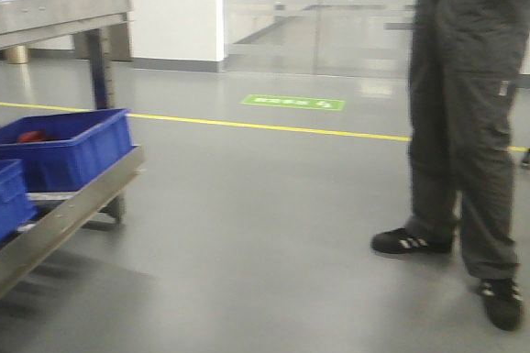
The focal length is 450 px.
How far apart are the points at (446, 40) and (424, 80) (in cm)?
18.3
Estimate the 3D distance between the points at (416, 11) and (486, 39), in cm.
28.5
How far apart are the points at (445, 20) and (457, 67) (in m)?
0.14
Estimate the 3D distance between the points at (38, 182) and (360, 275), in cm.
111.0
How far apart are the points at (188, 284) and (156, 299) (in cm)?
11.6
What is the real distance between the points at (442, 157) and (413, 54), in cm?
35.4
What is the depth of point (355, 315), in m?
1.37
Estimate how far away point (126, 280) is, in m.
1.54
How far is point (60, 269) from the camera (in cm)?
160.1
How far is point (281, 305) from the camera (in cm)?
139.7
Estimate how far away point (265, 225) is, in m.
1.84
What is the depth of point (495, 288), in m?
1.35
